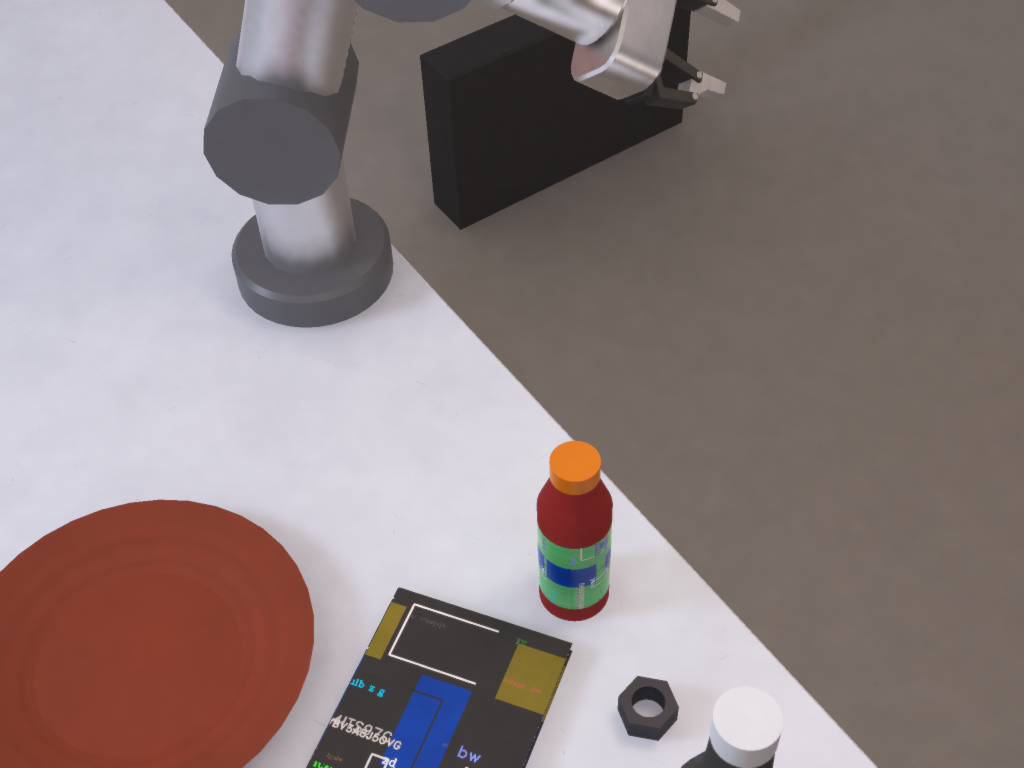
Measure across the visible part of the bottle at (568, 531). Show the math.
Physical size ≈ 4.5 cm
Opposite edges: (537, 531), (611, 531)
Apparent size = 611 - 537 = 74 px
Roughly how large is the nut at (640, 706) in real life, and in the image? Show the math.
Physical size ≈ 3.6 cm
Opposite edges: (618, 703), (677, 713)
Apparent size = √((677 - 618)² + (713 - 703)²) = 60 px
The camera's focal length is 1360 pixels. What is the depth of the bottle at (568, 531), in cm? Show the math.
Depth = focal length × physical size / apparent size = 1360 × 4.5 / 74 = 82.7 cm
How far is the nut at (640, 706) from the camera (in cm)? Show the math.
Depth = focal length × physical size / apparent size = 1360 × 3.6 / 60 = 81.6 cm
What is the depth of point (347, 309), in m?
1.05
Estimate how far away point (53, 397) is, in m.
1.02
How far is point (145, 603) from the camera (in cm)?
89.9
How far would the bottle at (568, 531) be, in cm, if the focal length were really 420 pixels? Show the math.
Depth = focal length × physical size / apparent size = 420 × 4.5 / 74 = 25.5 cm
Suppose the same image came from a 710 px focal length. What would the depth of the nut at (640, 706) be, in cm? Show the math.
Depth = focal length × physical size / apparent size = 710 × 3.6 / 60 = 42.6 cm
